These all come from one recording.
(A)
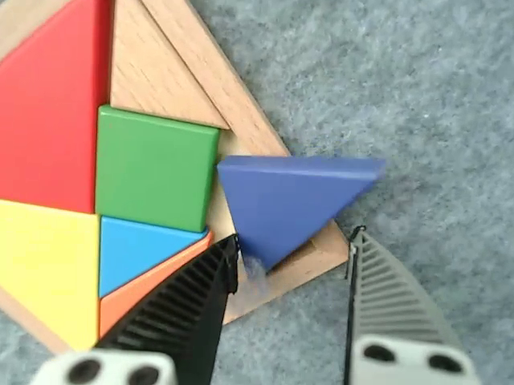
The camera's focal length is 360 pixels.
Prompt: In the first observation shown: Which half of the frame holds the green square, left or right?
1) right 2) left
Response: 2

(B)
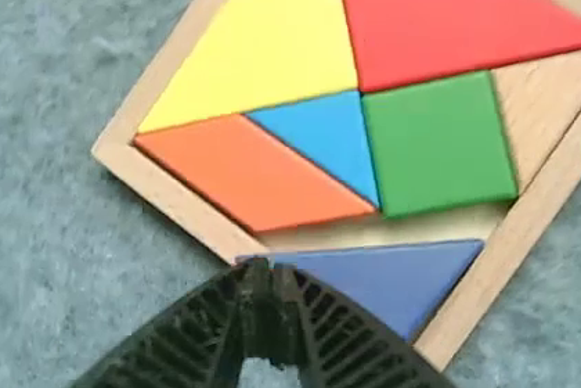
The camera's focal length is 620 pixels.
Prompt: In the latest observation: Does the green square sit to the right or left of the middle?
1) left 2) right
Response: 2

